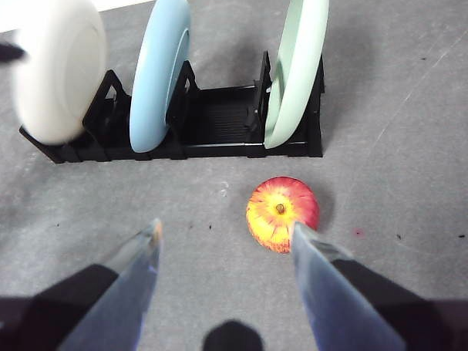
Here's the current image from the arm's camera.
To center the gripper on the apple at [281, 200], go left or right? right
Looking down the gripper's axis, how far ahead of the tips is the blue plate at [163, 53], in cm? approx. 24.2 cm
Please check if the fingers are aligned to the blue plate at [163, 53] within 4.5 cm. no
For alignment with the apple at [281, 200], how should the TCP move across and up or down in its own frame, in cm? right by 5.1 cm / down by 7.6 cm
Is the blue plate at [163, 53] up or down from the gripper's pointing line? up
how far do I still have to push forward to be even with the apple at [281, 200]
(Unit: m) approx. 0.174 m
